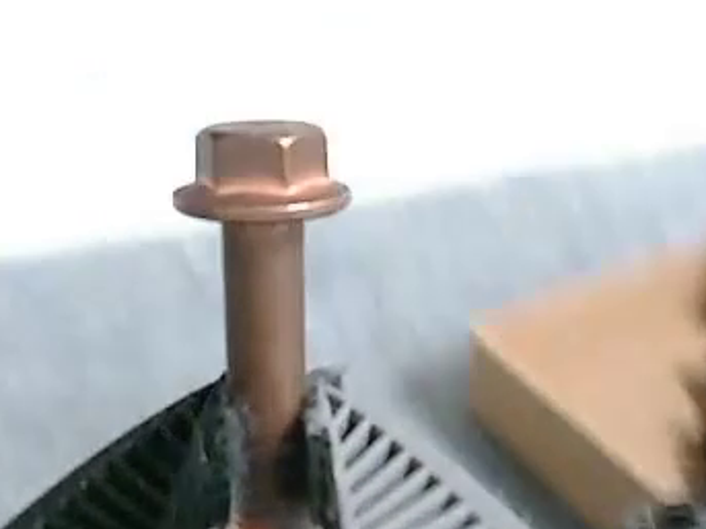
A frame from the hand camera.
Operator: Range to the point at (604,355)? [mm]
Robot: 435 mm
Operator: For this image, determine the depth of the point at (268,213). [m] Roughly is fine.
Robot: 0.11 m
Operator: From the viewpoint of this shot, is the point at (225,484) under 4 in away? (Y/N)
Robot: N
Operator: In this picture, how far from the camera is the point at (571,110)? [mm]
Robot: 598 mm
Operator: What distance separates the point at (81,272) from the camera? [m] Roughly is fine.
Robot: 0.49 m
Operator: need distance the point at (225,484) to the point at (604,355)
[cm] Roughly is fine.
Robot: 34 cm
